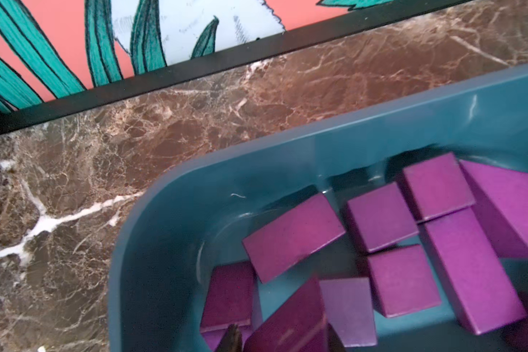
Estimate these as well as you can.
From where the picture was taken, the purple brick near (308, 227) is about 0.149 meters away.
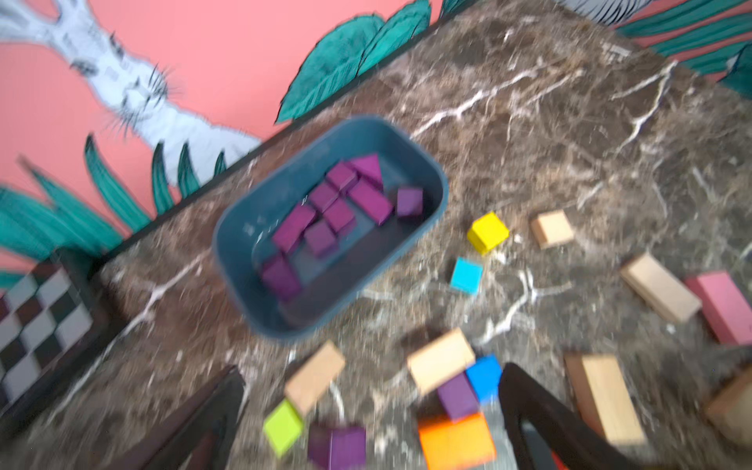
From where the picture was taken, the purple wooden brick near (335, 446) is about 0.239 meters away.
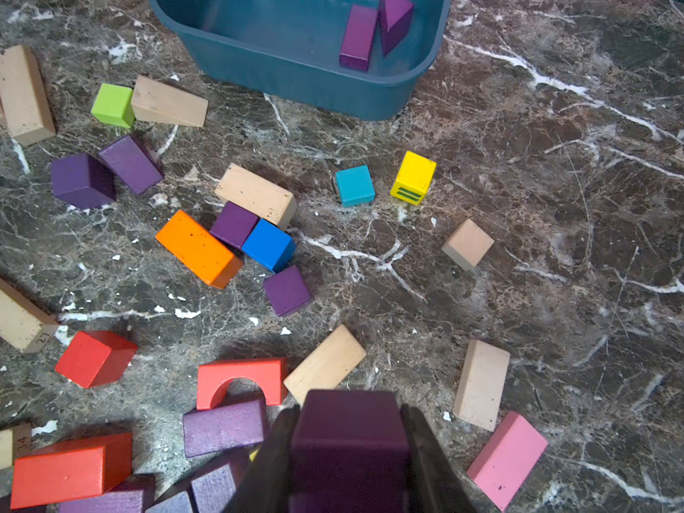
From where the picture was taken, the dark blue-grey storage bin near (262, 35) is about 0.307 meters away.
